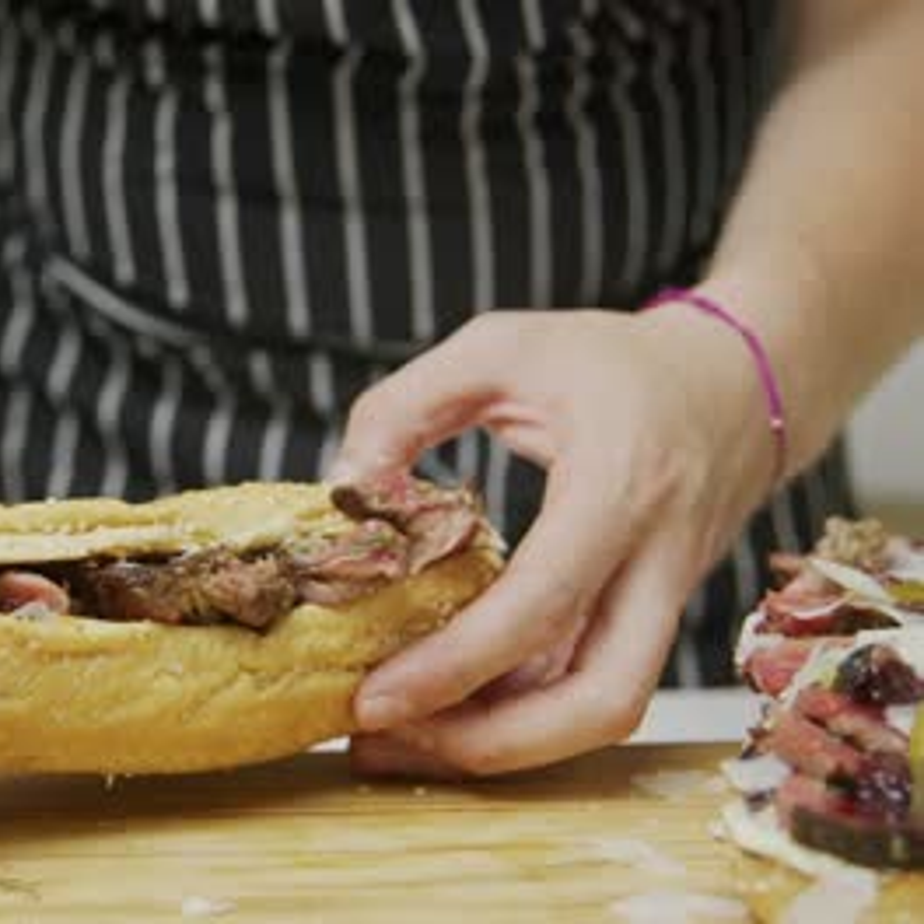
Where along the depth axis is the pink bracelet seen at [757, 358], counting from the camera (metres)? 1.14 m
What's the range from the camera to the sandwich seen at [50, 621] (metres)? 1.02 m
What's the depth of the surface at [799, 715] in this frame (metres)? 0.98 m
Please report the distance between the lens and the surface at [274, 124]. In metres, please. 1.28 m
Range to the surface at [656, 215] (metres)? 1.31 m
What's the distance between the surface at [656, 215] and the pink bracelet seen at [757, 358] (metres)? 0.17 m
